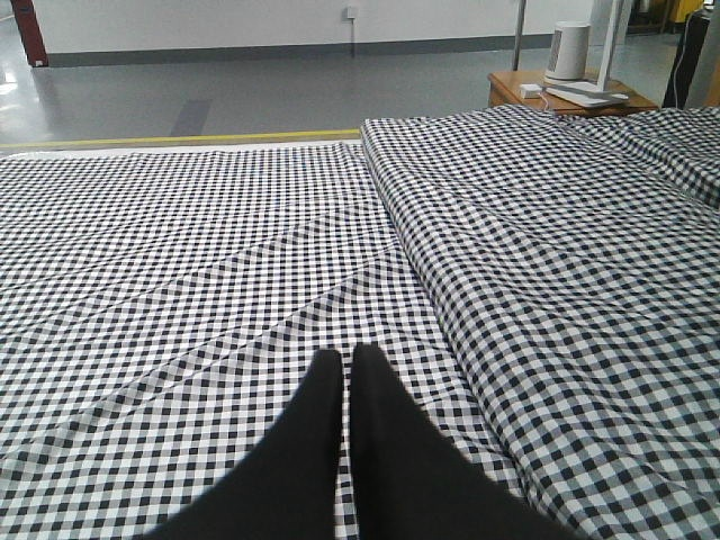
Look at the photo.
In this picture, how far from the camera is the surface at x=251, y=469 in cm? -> 7.3 cm.
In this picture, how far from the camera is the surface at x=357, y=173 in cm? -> 133.5 cm.
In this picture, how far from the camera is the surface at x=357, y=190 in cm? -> 124.7 cm.
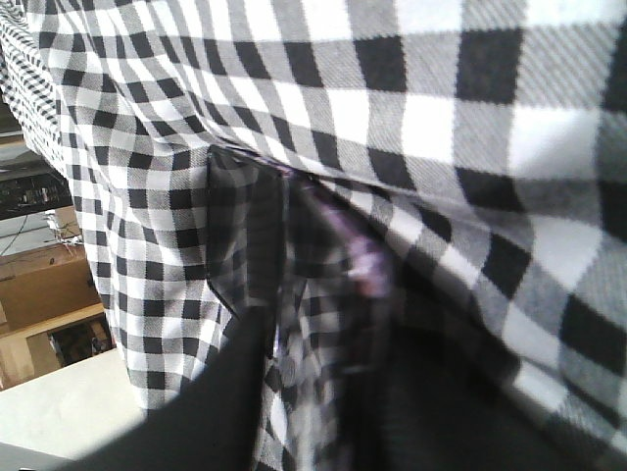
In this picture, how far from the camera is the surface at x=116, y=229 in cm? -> 25.7 cm.
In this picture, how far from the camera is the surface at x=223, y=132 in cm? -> 16.3 cm.
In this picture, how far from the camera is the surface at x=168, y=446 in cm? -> 6.2 cm.
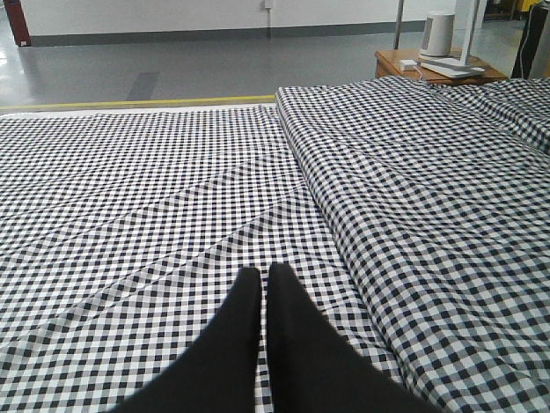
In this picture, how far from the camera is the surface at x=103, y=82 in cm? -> 359.7 cm.
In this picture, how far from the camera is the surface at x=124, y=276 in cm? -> 76.6 cm.
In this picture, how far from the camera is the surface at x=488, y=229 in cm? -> 72.0 cm.
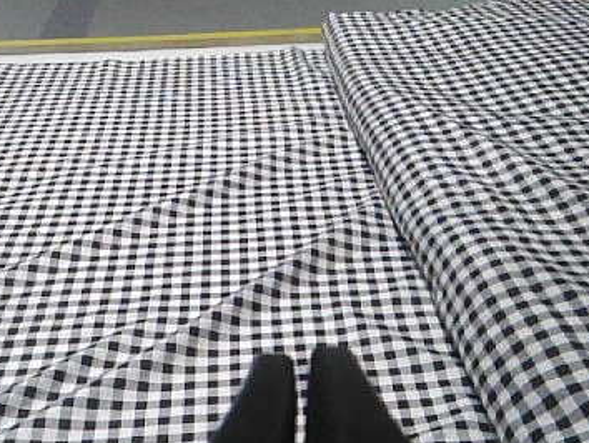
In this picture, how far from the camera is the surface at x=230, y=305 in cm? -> 84.4 cm.
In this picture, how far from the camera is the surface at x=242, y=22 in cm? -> 335.3 cm.
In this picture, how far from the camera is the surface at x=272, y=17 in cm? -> 340.6 cm.
